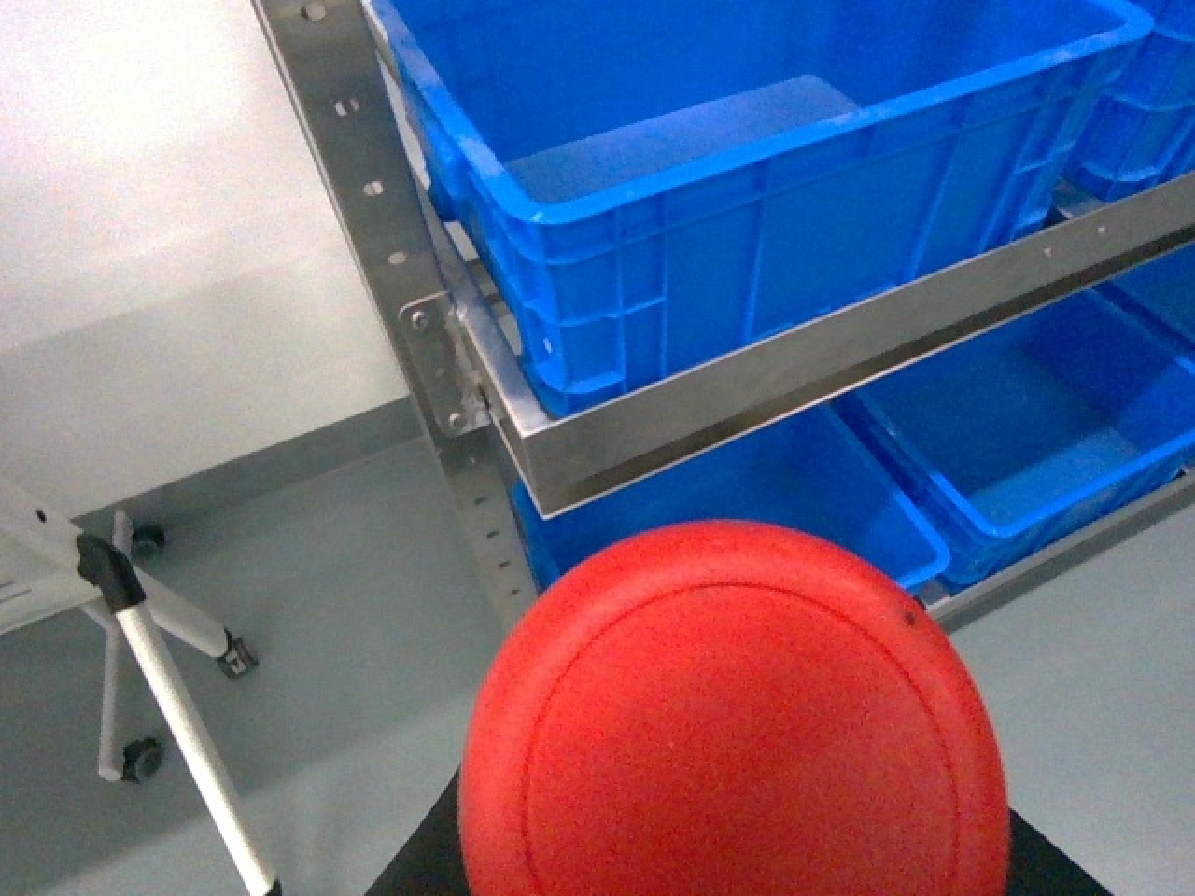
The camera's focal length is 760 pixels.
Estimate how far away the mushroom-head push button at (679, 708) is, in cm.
7.9
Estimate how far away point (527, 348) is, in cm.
49.3
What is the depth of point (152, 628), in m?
0.893
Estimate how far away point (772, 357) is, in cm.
52.4
